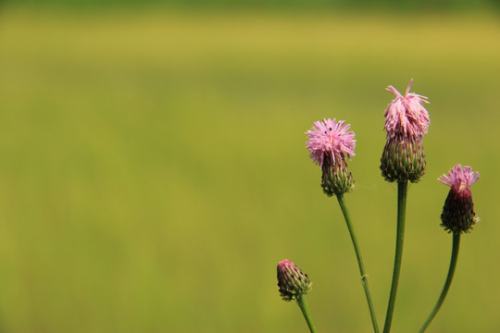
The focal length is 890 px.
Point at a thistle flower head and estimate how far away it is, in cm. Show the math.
Pixel: (459, 200)
Endpoints: (457, 232), (460, 165)
Size in the image = √((460 - 457)² + (232 - 165)²) = 67 px
Real size ≈ 2.3 cm
Distance from the camera = focal length · real size / size in the image = 890 · 2.3 / 67 = 30.6 cm
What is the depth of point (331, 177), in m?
0.31
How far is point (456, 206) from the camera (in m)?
0.30
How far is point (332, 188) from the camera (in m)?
0.30
